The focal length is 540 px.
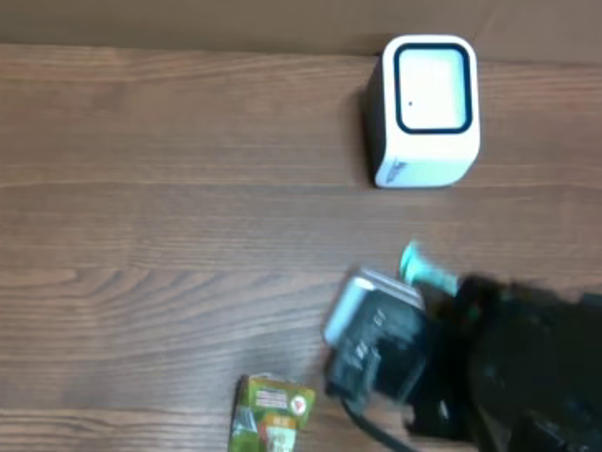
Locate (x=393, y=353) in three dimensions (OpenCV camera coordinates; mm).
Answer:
(44, 63, 270)

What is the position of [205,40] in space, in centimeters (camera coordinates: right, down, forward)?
(-10.4, -19.9, 57.5)

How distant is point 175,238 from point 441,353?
29.0 centimetres

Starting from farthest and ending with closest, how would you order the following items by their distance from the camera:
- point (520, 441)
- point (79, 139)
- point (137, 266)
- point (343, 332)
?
point (79, 139), point (137, 266), point (343, 332), point (520, 441)

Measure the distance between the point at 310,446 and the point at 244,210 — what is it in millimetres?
221

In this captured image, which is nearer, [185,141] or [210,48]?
[185,141]

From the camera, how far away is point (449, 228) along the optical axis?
1.812 feet

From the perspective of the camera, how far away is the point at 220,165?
0.530 meters

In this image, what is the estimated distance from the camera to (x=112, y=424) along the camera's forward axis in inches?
16.35

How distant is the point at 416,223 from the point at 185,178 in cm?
23.0

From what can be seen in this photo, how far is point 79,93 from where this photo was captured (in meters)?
0.532

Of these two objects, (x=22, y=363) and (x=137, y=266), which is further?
(x=137, y=266)

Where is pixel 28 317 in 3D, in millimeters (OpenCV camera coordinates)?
(-237, 80, 434)

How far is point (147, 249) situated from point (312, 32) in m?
0.294

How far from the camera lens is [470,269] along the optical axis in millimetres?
539

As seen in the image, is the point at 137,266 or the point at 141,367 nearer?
the point at 141,367

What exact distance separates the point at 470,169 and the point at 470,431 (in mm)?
361

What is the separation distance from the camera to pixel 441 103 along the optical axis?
51.8cm

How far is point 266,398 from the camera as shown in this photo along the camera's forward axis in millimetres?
425

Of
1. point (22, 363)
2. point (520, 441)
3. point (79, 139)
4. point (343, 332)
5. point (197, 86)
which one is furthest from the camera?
point (197, 86)

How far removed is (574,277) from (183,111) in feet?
1.371

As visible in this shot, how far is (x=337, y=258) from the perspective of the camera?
1.693 feet

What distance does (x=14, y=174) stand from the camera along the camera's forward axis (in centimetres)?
48.3
